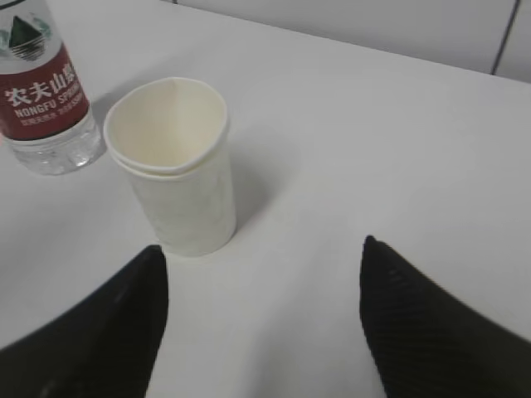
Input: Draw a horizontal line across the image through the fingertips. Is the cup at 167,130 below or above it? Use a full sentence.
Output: The cup at 167,130 appears above the fingertips in the image.
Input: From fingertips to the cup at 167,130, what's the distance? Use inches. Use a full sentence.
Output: The straight-line distance between the gripper tips and the cup at 167,130 is 5.9 inches.
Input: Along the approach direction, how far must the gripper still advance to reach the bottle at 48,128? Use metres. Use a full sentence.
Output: For the fingertips to be even with the bottle at 48,128, the arm must advance 0.185 metres.
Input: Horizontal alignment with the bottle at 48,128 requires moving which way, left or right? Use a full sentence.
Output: The lateral correction needed for the bottle at 48,128 is to the left.
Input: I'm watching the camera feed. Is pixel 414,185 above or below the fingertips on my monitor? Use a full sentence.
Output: Pixel 414,185 appears above the fingertips in the photo.
